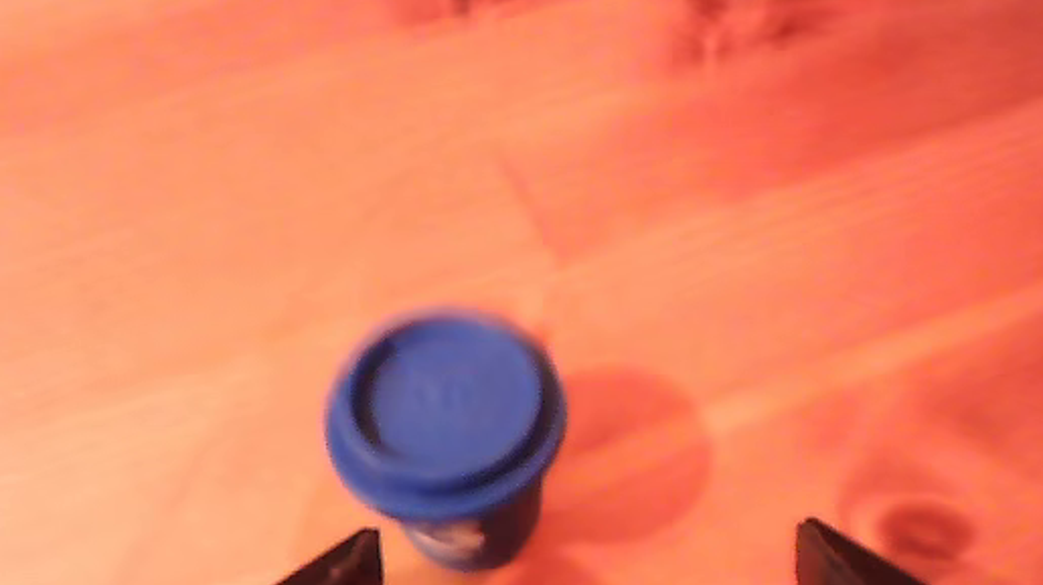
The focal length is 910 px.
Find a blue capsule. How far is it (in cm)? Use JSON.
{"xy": [448, 432], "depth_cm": 13.1}
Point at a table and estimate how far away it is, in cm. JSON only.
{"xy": [138, 160], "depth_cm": 22.8}
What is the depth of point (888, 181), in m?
0.212
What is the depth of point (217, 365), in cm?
19.1
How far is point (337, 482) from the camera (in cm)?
17.3
